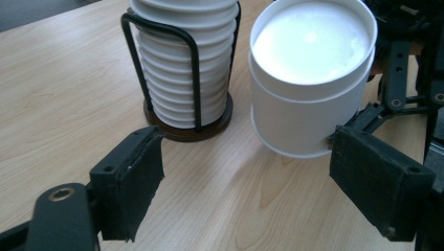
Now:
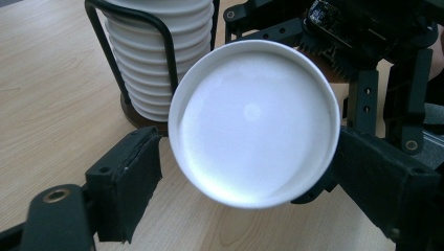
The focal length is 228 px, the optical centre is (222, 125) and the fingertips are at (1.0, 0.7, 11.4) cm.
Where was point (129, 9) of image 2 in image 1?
[160, 24]
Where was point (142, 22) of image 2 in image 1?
[172, 35]
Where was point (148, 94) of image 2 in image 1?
[170, 101]
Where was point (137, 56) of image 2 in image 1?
[164, 66]
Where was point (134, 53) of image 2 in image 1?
[161, 63]
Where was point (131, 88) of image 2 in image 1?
[155, 95]
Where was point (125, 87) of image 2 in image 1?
[148, 94]
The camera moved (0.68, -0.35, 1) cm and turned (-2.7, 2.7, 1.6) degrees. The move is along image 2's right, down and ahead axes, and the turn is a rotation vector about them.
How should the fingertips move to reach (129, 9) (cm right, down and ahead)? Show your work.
Same point in image 1: (160, 24)
Lens distortion: small
With the camera's turn undone = (160, 24) rotated by (2.7, -2.7, -1.6) degrees = (144, 11)
Disparity in x = 144 - 129 = 15 px
Pixels from centre = 144 - 222 = -78 px
Depth = (focal length · move right - pixels from centre · move ahead) / disparity = (228 · 0.68 - (-78) · 1) / 15 = (155.04 - (-78)) / 15 = 233.04 / 15 = 15.5 cm
Right of the camera = (x - centre x) · depth / focal length = (129 - 222) · 15.5 / 228 = -6.3 cm
Down from the camera = (y - centre y) · depth / focal length = (9 - 125) · 15.5 / 228 = -7.9 cm
From the fingertips = (right, down, depth) - fingertips = (-6.3, -7.9, 15.5) - (1.0, 0.7, 11.4) = (-7.3, -8.6, 4.1) cm
Is that point where the fingertips would close? no
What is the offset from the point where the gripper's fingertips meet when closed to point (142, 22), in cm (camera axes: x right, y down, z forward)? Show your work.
Same point in image 1: (172, 35)
Lens distortion: small
With the camera's turn undone = (172, 35) rotated by (2.7, -2.7, -1.6) degrees = (157, 23)
Disparity in x = 157 - 142 = 15 px
Pixels from centre = 157 - 222 = -65 px
Depth = (focal length · move right - pixels from centre · move ahead) / disparity = (228 · 0.68 - (-65) · 1) / 15 = (155.04 - (-65)) / 15 = 220.04 / 15 = 14.7 cm
Right of the camera = (x - centre x) · depth / focal length = (142 - 222) · 14.7 / 228 = -5.2 cm
Down from the camera = (y - centre y) · depth / focal length = (22 - 125) · 14.7 / 228 = -6.6 cm
From the fingertips = (right, down, depth) - fingertips = (-5.2, -6.6, 14.7) - (1.0, 0.7, 11.4) = (-6.2, -7.3, 3.3) cm
Is that point where the fingertips would close? no
